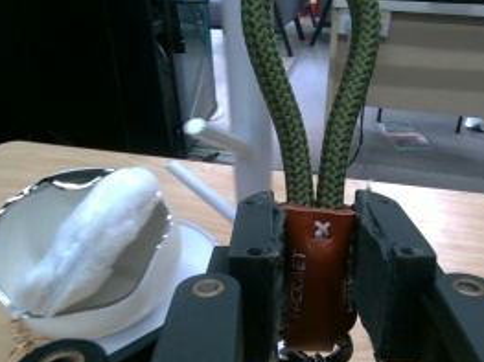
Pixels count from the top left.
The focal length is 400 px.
After turning the image 90 degrees counterclockwise, is the tan leather charm near 319,313 below or above the fluffy white puff near 103,225? Answer: above
If a cord tied at the lens exactly reached the fluffy white puff near 103,225, would it be too short for the tan leather charm near 319,313? Answer: no
Someone behind the camera has a finger on the fluffy white puff near 103,225. Should I tell them to slide it right or left to reach the tan leather charm near 319,313? Answer: right
If the tan leather charm near 319,313 is ranked as less distant from the camera than the fluffy white puff near 103,225, is that ranking correct or wrong? Answer: correct
